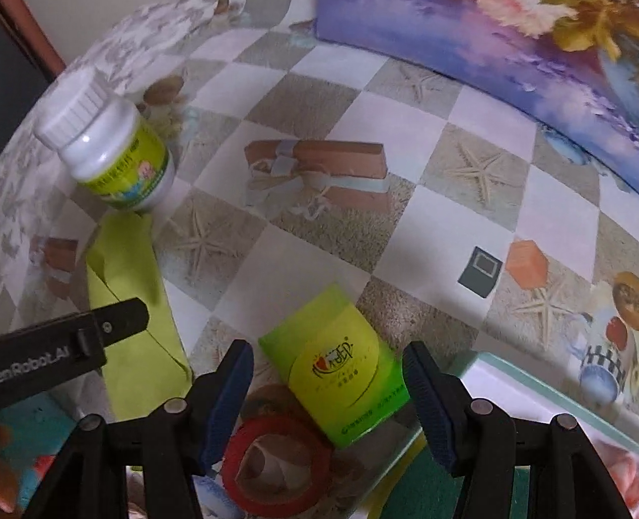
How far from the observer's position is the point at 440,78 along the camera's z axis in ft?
0.672

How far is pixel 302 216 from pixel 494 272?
4.54 inches

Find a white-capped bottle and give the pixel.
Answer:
(105, 146)

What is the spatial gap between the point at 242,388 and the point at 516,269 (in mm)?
156

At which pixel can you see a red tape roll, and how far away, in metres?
(277,468), 0.136 metres

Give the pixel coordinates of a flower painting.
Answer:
(571, 10)

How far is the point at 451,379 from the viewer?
8.7 centimetres

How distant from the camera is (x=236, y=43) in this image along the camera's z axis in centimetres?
25.3

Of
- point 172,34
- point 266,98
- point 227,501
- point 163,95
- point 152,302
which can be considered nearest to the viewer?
point 227,501

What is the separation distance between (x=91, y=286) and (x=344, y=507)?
20.9cm

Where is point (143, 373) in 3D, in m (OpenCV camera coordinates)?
(-0.106, 0.068, 0.156)

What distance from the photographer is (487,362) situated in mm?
119

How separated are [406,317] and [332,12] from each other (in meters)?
0.253

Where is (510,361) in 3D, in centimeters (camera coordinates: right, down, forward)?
(10.4, 5.5, 13.8)

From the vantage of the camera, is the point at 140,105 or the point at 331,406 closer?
the point at 331,406

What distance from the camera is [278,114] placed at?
208mm

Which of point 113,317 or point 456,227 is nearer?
point 113,317

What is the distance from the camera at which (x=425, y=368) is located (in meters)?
0.094

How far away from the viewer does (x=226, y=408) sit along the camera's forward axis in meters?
0.082

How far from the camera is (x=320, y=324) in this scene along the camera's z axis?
0.135m
